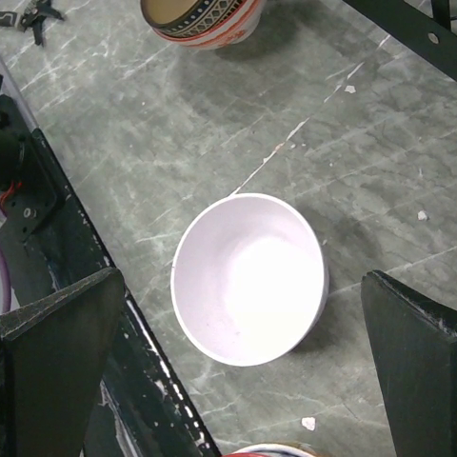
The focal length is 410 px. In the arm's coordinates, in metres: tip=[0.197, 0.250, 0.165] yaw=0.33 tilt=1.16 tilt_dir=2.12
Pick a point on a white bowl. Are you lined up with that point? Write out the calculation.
White bowl: at (248, 266)
Where the gripper would land if lowered straight down: (353, 301)
Error right in the image ≈ -0.077 m
Error up in the image ≈ 0.028 m
Image right, in the arm's axes = (cos(yaw), sin(yaw)) = (cos(0.33), sin(0.33)) = (0.946, 0.324)
Image up, in the arm's axes = (-sin(yaw), cos(yaw)) = (-0.324, 0.946)
Move = error right × image right + error up × image up = -0.077 × (0.946, 0.324) + 0.028 × (-0.324, 0.946) = (-0.082, 0.002) m
Goal = tip + move = (0.197, 0.250) + (-0.082, 0.002) = (0.115, 0.252) m
Distance to move = √((-0.082)² + 0.002²) = 0.082 m
Lined up (within 0.02 m)? 0.082 ≥ 0.02, so no
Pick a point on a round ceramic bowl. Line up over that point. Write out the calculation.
Round ceramic bowl: at (237, 24)
Where the gripper would land if lowered straight down: (353, 301)
Error right in the image ≈ -0.063 m
Error up in the image ≈ 0.207 m
Image right, in the arm's axes = (cos(yaw), sin(yaw)) = (cos(0.33), sin(0.33)) = (0.946, 0.324)
Image up, in the arm's axes = (-sin(yaw), cos(yaw)) = (-0.324, 0.946)
Move = error right × image right + error up × image up = -0.063 × (0.946, 0.324) + 0.207 × (-0.324, 0.946) = (-0.127, 0.175) m
Goal = tip + move = (0.197, 0.250) + (-0.127, 0.175) = (0.070, 0.425) m
Distance to move = √((-0.127)² + 0.175²) = 0.216 m
Lined up before moving (within 0.02 m)? 0.216 ≥ 0.02, so no
